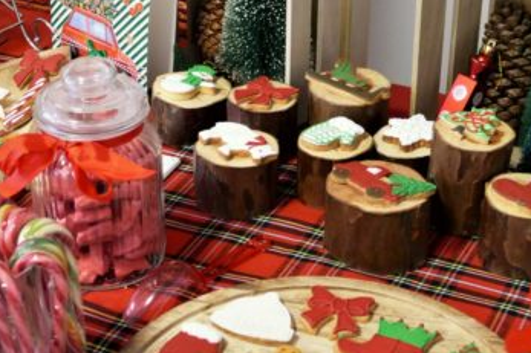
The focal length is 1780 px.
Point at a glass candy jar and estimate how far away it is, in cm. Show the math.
Pixel: (95, 139)
Edge pixels: (83, 57), (123, 283)
Size in pixels = √((123 − 83)² + (283 − 57)²) = 230 px
Real size ≈ 17.5 cm
Depth = focal length × real size ÷ size in pixels = 1780 × 17.5 ÷ 230 = 135.4 cm
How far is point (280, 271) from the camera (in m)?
1.407
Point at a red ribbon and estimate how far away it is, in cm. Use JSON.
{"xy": [80, 159], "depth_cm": 131.2}
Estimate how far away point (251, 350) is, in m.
1.305
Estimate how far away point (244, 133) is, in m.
1.455
